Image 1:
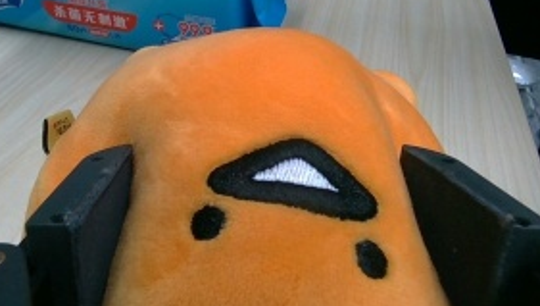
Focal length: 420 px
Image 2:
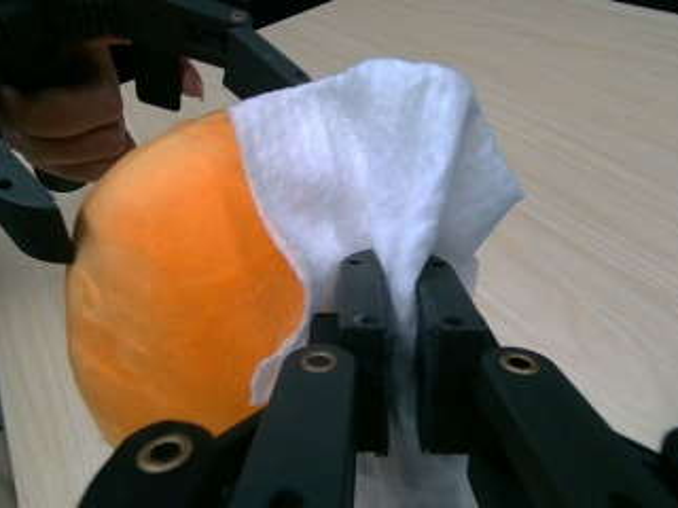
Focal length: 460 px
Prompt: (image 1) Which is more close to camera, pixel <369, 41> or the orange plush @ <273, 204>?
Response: The orange plush @ <273, 204>.

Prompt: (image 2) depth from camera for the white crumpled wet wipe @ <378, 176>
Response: 0.101 metres.

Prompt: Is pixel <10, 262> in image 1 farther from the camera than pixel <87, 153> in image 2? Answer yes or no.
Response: No.

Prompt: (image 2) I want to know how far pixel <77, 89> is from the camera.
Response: 0.175 metres.

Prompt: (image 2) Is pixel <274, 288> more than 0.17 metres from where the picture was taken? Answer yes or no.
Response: No.

